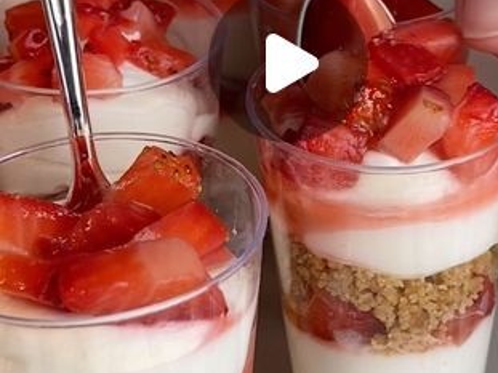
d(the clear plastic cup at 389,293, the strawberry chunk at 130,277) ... 7.8 centimetres.
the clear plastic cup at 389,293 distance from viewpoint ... 47.4 centimetres.
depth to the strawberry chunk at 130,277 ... 41.6 centimetres.
